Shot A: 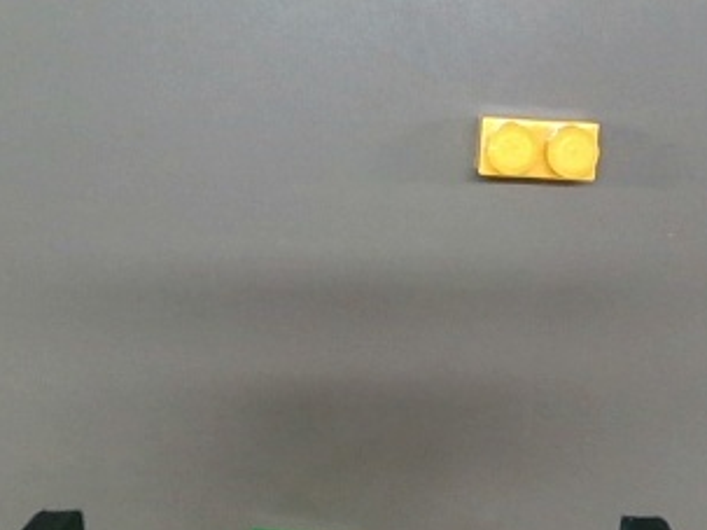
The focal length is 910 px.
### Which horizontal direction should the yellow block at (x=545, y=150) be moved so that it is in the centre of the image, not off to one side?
left

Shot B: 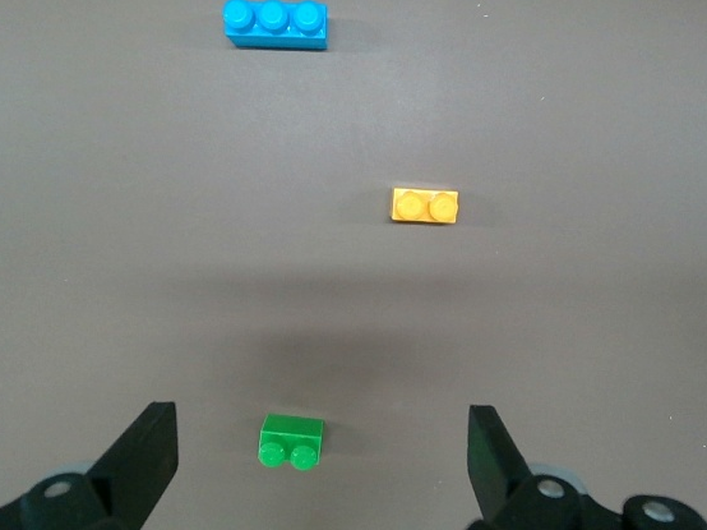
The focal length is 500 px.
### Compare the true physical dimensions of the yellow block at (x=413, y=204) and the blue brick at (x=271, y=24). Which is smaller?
yellow block

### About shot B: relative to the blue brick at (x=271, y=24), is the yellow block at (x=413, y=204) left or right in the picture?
right

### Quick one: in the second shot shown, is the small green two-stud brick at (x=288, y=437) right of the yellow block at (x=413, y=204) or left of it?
left

